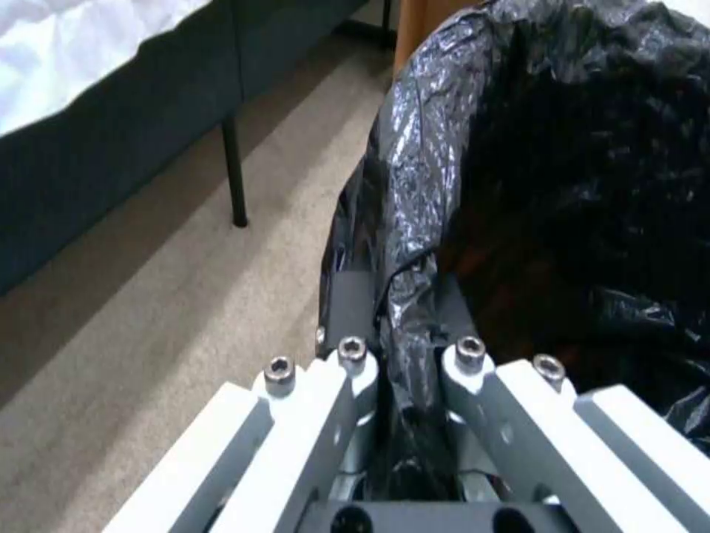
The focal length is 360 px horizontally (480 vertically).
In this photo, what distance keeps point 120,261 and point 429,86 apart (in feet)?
2.154

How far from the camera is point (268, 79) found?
2.125 feet

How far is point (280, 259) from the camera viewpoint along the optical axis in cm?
67.0

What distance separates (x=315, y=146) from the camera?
3.024 feet

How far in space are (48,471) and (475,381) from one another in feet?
1.756

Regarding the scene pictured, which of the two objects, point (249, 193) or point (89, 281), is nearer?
point (89, 281)

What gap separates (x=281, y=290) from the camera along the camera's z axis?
2.051 ft

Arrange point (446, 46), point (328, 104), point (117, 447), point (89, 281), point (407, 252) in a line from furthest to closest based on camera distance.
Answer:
1. point (328, 104)
2. point (89, 281)
3. point (117, 447)
4. point (446, 46)
5. point (407, 252)

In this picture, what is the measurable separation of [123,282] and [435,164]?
630 mm

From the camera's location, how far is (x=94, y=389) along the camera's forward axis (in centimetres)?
48.4

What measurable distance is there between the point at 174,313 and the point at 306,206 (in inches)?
12.28

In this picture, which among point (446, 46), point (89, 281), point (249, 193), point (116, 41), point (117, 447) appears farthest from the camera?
point (249, 193)

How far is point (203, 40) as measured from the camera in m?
0.460

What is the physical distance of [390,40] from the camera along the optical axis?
1411 millimetres

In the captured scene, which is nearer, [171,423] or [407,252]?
[407,252]

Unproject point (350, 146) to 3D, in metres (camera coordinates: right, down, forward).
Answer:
(-0.010, -0.230, 0.938)

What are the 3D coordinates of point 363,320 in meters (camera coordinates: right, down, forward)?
(0.003, 0.012, 0.108)

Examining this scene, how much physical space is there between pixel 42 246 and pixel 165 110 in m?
0.171

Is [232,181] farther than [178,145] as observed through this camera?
Yes

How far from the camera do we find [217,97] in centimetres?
52.4

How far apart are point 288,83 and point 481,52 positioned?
107.8cm

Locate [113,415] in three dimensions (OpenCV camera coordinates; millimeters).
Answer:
(-313, 147, 466)

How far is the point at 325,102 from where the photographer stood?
1.078m
